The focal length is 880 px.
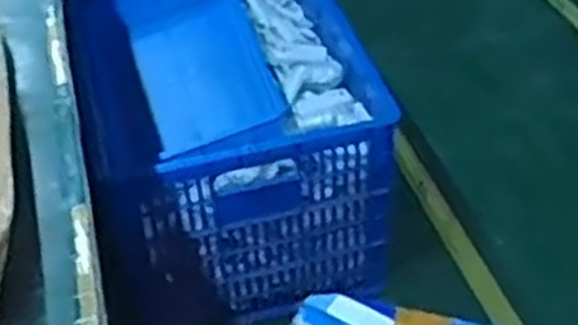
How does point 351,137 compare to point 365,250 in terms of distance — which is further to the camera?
point 365,250

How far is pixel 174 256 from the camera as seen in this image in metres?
1.37

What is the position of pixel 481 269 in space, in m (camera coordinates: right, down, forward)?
(0.341, 0.189, 1.592)

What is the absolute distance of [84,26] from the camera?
1.57 m

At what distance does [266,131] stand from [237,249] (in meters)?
0.19

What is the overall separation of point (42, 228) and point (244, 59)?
900 millimetres

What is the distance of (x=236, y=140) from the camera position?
1387 mm

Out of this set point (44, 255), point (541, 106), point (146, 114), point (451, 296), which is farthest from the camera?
point (541, 106)

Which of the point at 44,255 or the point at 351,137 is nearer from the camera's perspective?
the point at 44,255

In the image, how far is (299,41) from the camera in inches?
62.49

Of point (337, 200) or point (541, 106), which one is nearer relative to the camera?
point (337, 200)

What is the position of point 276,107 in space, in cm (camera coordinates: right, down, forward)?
(-2.1, -9.1, 144.7)

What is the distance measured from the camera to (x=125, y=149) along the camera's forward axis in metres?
1.32

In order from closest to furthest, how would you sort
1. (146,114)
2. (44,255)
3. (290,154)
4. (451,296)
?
1. (44,255)
2. (290,154)
3. (146,114)
4. (451,296)

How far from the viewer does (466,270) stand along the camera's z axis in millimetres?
1598

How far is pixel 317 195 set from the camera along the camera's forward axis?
1.38 m

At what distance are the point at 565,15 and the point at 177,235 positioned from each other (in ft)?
4.04

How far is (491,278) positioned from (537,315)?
105mm

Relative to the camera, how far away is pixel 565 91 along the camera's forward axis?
6.313ft

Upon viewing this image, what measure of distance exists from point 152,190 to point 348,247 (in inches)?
14.89

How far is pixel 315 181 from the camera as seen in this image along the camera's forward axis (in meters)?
1.36

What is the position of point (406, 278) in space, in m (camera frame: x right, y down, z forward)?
(0.218, 0.216, 1.669)

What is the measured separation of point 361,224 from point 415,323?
1.769 feet
